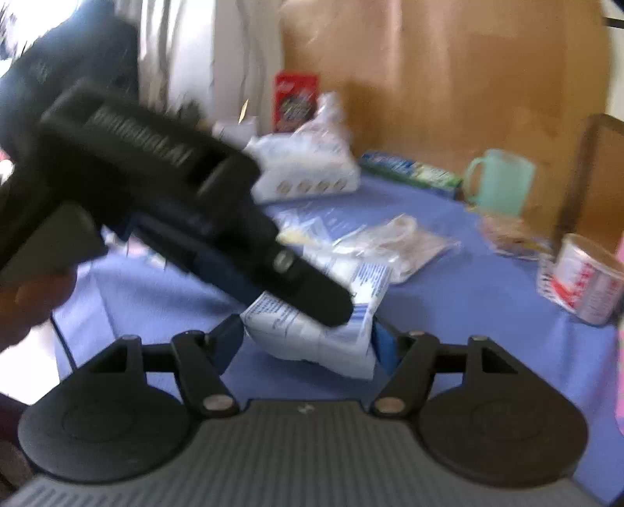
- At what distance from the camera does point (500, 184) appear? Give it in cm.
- I'd say 33.7 centimetres.
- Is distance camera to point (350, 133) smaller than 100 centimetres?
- Yes
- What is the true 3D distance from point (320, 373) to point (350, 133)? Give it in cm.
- That's roughly 58.4 centimetres.
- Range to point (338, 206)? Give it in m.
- It's 0.355 metres away.
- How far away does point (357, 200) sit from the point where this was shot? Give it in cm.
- 38.3 centimetres, roughly.
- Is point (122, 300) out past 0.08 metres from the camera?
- Yes
